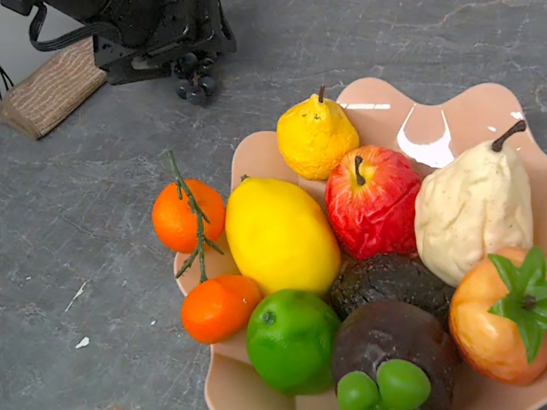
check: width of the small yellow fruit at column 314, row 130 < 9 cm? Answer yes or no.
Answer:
Yes.
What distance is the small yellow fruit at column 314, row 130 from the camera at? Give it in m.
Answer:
Roughly 0.333 m.
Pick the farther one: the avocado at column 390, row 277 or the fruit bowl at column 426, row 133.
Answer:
The fruit bowl.
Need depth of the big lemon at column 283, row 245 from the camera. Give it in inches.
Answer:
Roughly 11.7 in.
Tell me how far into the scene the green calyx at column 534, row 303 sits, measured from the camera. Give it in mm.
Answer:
Roughly 214 mm.
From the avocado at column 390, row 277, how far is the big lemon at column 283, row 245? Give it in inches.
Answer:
Roughly 2.5 in.
